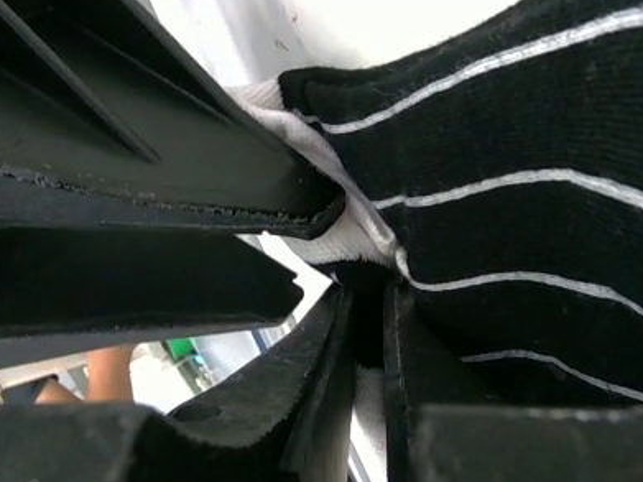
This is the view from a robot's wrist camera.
Query: What's the range from the camera to the point at (55,190)? Report lengths in millimeters.
Result: Around 110 millimeters
Query: Measure the point at (545,122) to the point at (408,272), straight line. Report lengths in millimeters.
Result: Around 53 millimeters
Query: what's the real distance the point at (589,33) to the point at (55,190)
Report lengths in millimeters.
Result: Around 85 millimeters
Query: I'd like to know how much farther the point at (127,283) is than the point at (589,33) from where the camera is. Report lengths in millimeters.
Result: Around 82 millimeters
Query: Depth-wise, which is further back, the point at (545,122) or the point at (56,339)?
Result: The point at (56,339)
Query: Please tell me whether the point at (530,129) or the point at (408,272) is farther from the camera.
Result: The point at (408,272)
